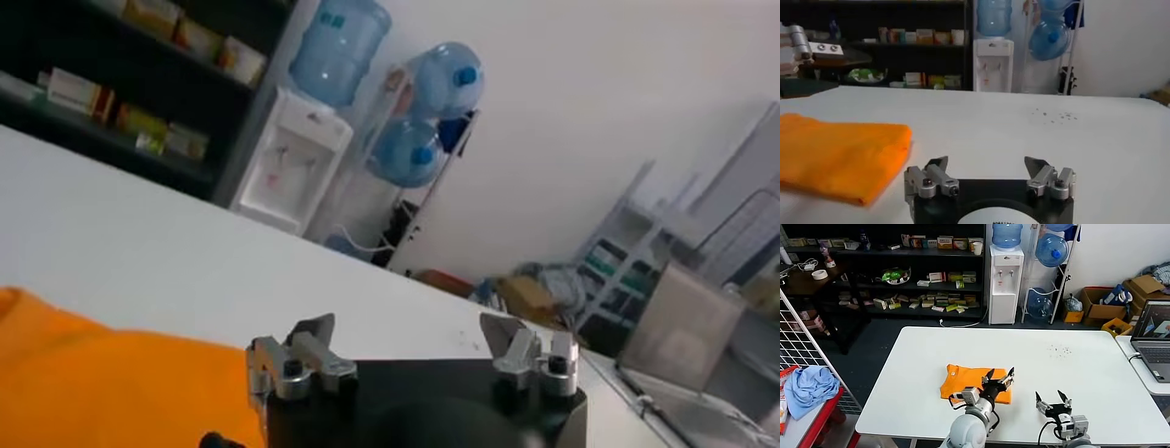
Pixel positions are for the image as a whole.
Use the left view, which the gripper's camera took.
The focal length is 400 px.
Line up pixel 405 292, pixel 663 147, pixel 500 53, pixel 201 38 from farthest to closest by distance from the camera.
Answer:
pixel 663 147, pixel 500 53, pixel 201 38, pixel 405 292

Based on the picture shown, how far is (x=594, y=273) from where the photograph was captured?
2.546m

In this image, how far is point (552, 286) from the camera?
2.369m

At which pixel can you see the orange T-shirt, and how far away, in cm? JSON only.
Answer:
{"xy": [112, 379], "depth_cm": 25.4}

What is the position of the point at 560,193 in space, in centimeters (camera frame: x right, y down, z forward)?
(96.4, -21.4, 227.9)

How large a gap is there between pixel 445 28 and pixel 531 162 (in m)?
0.830

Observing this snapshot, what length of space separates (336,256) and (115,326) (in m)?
0.338

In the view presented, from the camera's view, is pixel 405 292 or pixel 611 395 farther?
pixel 611 395

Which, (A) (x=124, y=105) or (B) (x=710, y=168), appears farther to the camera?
(B) (x=710, y=168)

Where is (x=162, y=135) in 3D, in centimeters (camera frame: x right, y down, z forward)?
(-85.6, -36.1, 150.2)

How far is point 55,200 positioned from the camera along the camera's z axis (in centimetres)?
38.2

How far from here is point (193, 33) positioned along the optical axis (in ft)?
4.654

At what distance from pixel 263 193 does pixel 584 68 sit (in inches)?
64.63

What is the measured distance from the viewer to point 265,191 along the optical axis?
148.5 centimetres

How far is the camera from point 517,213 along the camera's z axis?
2263 millimetres

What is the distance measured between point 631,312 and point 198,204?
110.77 inches

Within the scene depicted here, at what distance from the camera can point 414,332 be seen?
1.738ft

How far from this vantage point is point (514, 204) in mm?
2226
